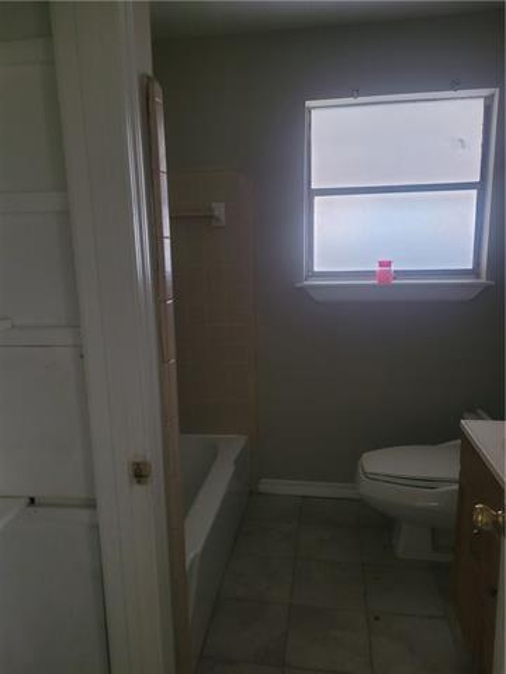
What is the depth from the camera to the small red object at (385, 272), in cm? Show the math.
Edges: (384, 259), (384, 284)
Real span across the line of sight: about 12.9 cm
Apparent span = 284 - 259 = 25 px
Focal length: about 510 px
Distance = focal length * real span / apparent span = 510 * 12.9 / 25 = 263.2 cm
